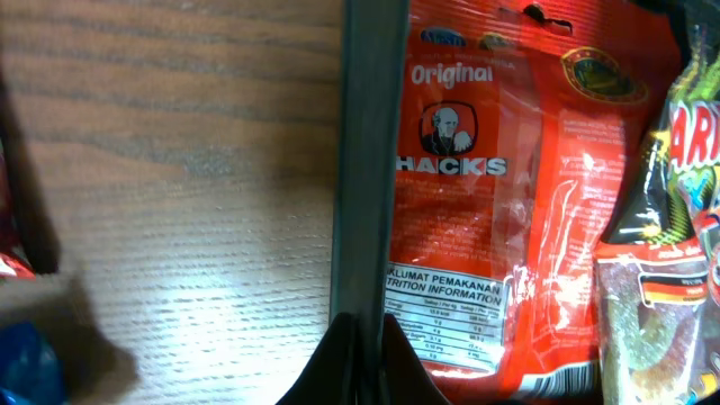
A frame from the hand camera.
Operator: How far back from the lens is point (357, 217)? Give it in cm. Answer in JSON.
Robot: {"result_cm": 10.1}
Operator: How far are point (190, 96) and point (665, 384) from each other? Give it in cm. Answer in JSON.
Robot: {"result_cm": 19.3}
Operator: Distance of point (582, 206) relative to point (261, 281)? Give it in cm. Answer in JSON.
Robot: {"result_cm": 11.7}
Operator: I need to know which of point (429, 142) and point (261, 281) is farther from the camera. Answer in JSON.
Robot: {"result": "point (261, 281)"}
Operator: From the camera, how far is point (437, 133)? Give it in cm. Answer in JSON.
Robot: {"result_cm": 11.4}
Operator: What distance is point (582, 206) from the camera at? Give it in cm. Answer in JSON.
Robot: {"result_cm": 11.7}
